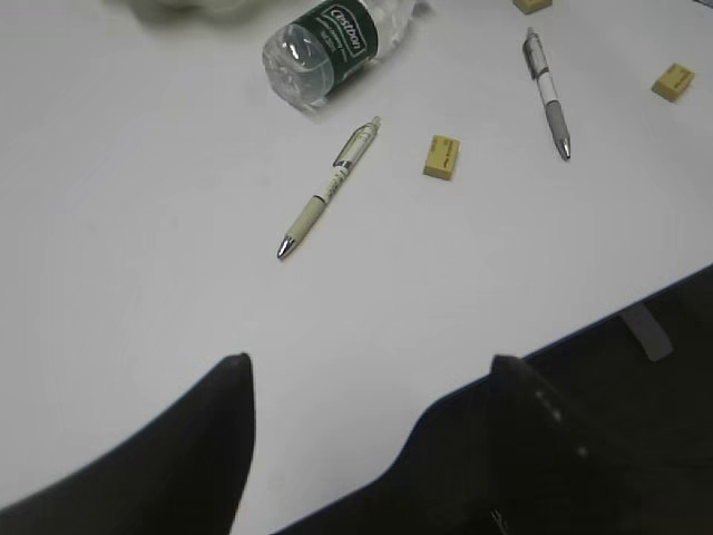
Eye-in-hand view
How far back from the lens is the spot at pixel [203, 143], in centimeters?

Roughly 42.8 cm.

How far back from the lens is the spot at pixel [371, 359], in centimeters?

Roughly 34.7 cm.

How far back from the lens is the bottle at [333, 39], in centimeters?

Roughly 41.7 cm.

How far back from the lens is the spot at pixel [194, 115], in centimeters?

Roughly 44.2 cm.

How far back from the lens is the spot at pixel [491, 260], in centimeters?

Roughly 38.5 cm.

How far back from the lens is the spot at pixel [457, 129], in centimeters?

Roughly 44.3 cm.

